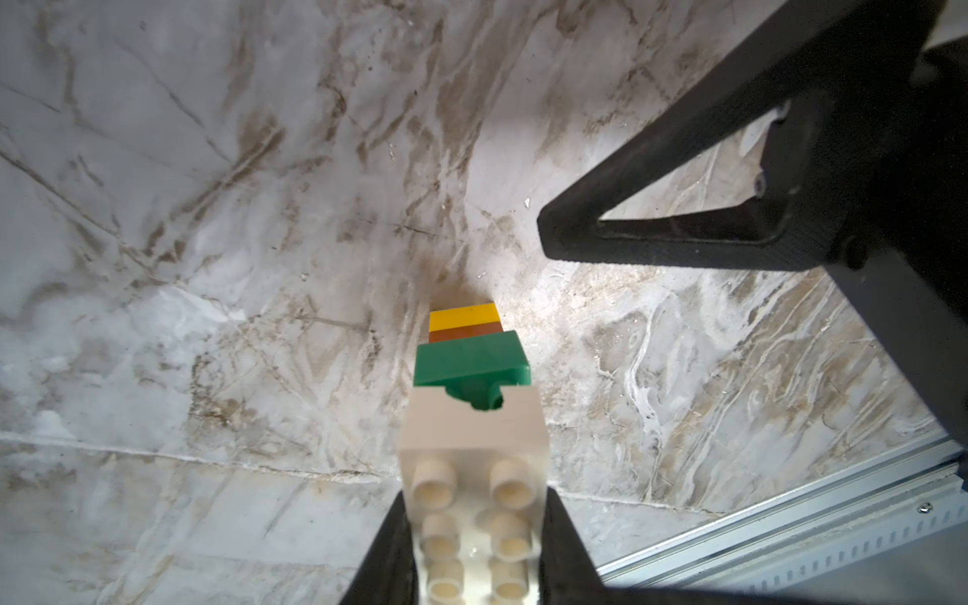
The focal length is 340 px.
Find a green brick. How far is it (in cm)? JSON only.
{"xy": [475, 364], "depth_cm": 9.3}
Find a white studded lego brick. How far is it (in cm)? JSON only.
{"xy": [475, 461], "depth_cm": 7.0}
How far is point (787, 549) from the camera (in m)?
0.28
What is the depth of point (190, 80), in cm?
12.0
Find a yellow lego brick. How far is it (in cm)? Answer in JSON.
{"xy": [482, 313], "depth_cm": 15.4}
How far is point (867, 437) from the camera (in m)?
0.23
